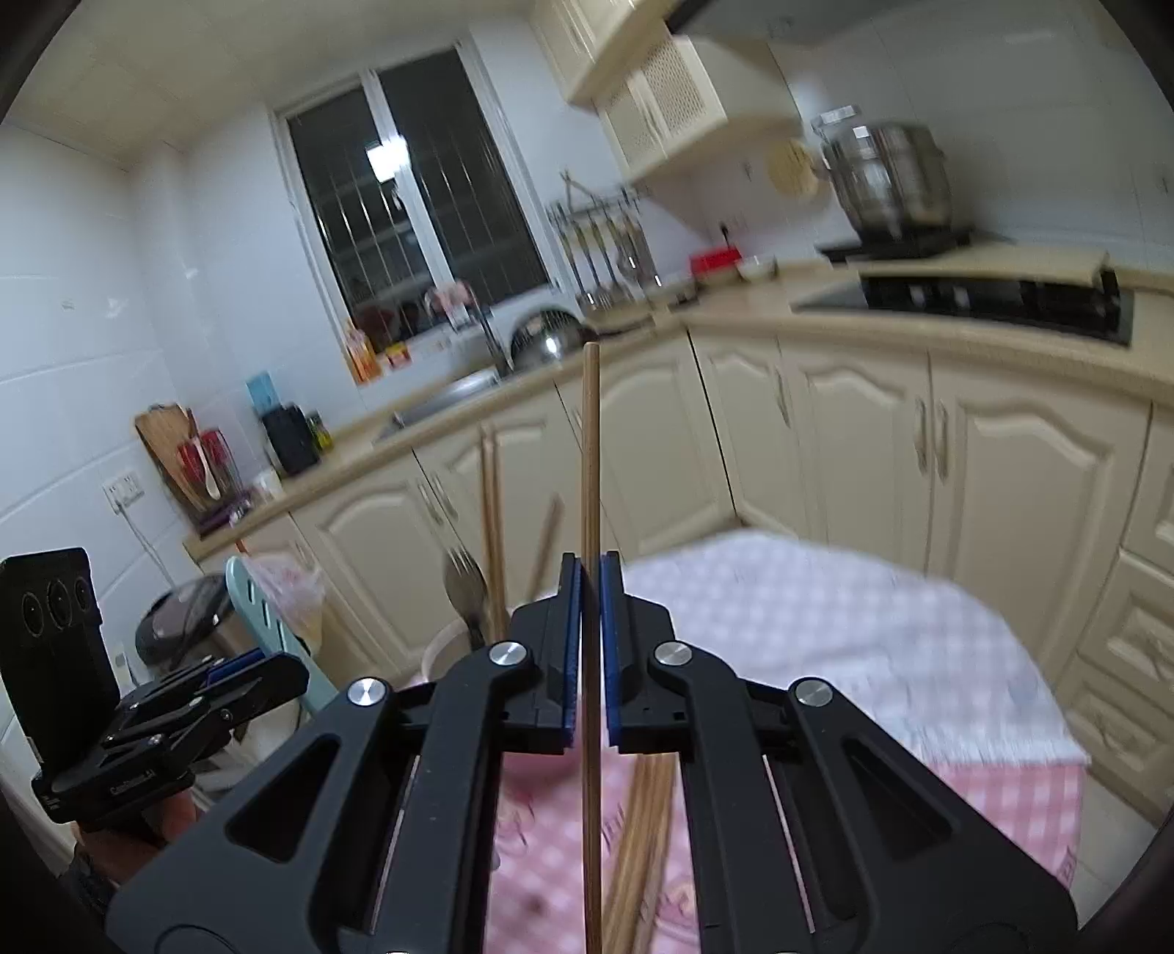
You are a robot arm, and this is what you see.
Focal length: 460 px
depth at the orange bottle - 157.4cm
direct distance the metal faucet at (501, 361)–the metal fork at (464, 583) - 138.0cm
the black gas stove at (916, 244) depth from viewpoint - 61.3cm
